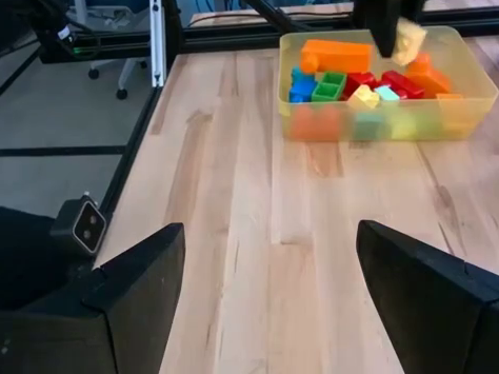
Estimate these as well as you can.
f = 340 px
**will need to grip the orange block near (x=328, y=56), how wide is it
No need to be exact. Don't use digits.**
Four centimetres.

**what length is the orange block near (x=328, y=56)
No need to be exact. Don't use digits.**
Nine centimetres.

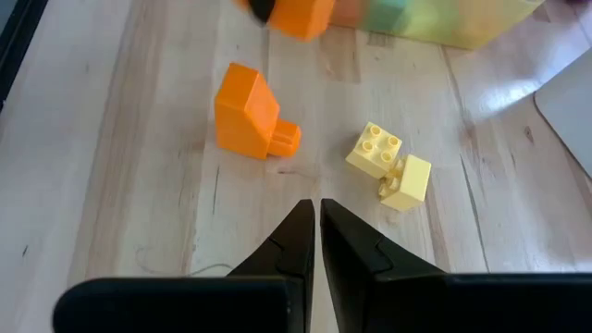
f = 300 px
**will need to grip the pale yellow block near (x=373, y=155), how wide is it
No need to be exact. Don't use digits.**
Three centimetres.

